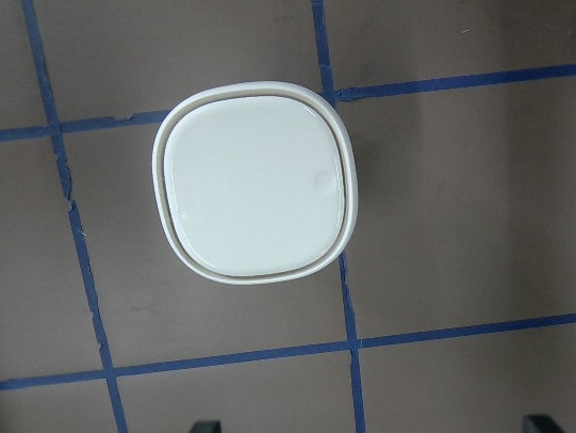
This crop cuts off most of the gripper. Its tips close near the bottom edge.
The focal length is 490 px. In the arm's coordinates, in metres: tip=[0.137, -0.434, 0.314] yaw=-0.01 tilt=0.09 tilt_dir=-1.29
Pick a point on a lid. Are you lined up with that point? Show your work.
Lid: pixel (256, 175)
Going straight down, the gripper lands at: (337, 252)
Gap right in the image ~ -0.057 m
Gap up in the image ~ 0.077 m
Image right, in the arm's axes = (cos(yaw), sin(yaw)) = (cos(-0.01), sin(-0.01)) = (1.000, -0.010)
Image up, in the arm's axes = (-sin(yaw), cos(yaw)) = (0.010, 1.000)
Move = gap right * image right + gap up * image up = -0.057 * (1.000, -0.010) + 0.077 * (0.010, 1.000) = (-0.056, 0.078) m
Goal = tip + move = (0.137, -0.434) + (-0.056, 0.078) = (0.081, -0.356) m
Length of the move = sqrt((-0.056)**2 + 0.078**2) = 0.096 m
Lined up (within 0.02 m)? 0.096 >= 0.02, so no
